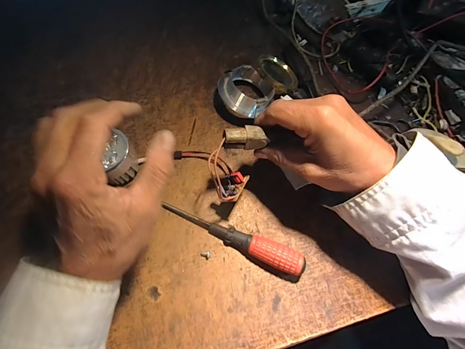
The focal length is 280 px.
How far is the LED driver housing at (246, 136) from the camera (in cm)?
27.8
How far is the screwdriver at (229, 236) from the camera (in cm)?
29.7
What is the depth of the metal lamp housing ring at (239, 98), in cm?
38.5
